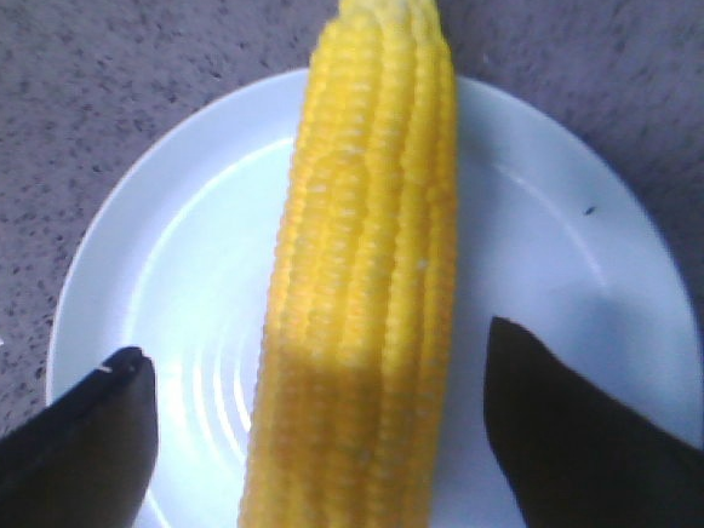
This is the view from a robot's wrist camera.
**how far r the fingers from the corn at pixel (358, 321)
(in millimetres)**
Around 20 mm.

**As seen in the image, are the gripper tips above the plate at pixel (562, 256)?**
Nope.

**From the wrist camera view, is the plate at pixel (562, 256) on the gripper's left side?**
Nope.

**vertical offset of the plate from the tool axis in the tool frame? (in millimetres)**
Up by 2 mm.

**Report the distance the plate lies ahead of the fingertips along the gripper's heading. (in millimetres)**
Around 60 mm.

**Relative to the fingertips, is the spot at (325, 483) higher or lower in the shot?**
Lower.

